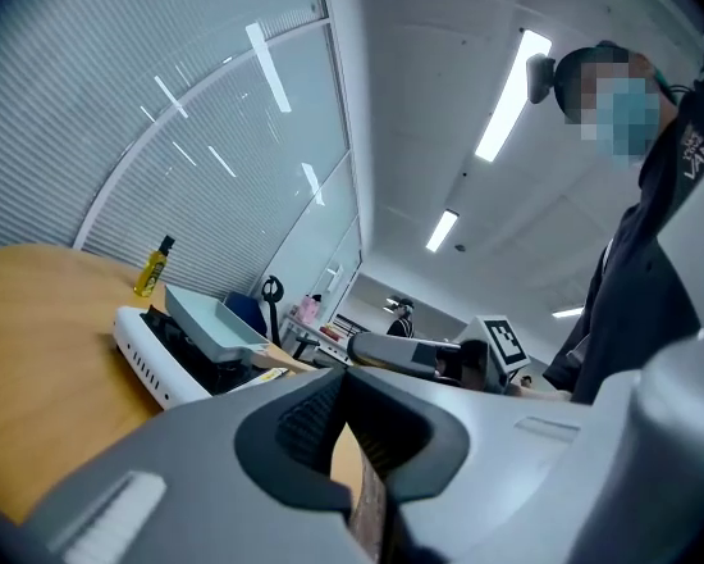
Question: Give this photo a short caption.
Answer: Gripper's view of a tabletop cooking setup

Question: checking depth order, the surface at (476, 230) or the pan at (218, 322) nearer the camera? Tell me briefly.
Answer: Should be the pan at (218, 322).

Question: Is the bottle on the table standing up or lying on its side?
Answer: The bottle is standing upright.

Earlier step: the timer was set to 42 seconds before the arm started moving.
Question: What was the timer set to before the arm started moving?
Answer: 42 seconds

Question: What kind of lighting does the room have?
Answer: Bright white ceiling strip lights

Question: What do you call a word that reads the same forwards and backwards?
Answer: A word that reads the same in both directions is called a palindrome.

